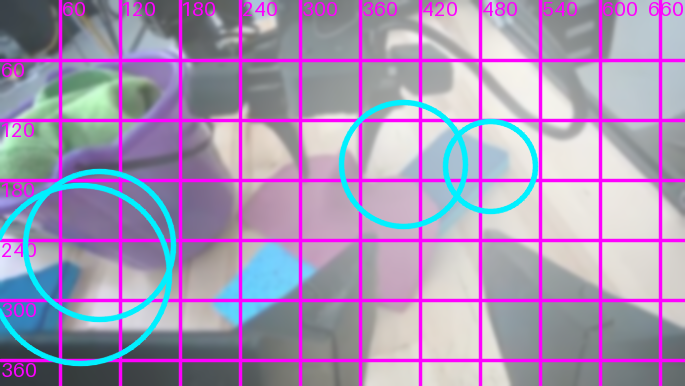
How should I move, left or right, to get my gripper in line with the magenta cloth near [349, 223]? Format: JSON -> {"result": "left"}
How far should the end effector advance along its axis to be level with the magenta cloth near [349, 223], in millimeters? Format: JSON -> {"result_mm": 174}
